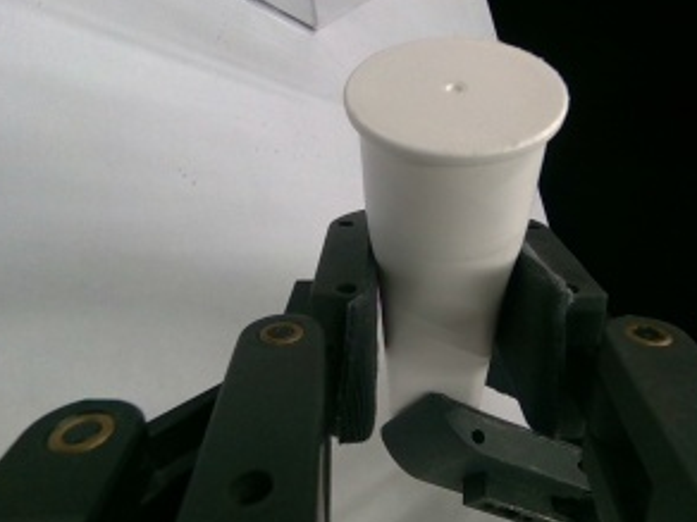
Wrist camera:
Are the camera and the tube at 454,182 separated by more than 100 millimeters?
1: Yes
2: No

2

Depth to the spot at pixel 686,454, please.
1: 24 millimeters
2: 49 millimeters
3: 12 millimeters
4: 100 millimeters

2

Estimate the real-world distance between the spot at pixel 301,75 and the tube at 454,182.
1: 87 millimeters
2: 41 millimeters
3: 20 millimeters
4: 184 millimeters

4

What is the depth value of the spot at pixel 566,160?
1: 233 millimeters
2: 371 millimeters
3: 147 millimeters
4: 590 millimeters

4

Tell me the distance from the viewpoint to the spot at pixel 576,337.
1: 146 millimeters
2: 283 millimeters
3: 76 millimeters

3

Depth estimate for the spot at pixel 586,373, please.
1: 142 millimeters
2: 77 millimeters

2

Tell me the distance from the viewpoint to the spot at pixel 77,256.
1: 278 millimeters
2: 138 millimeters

2

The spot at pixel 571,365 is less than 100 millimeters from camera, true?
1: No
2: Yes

2

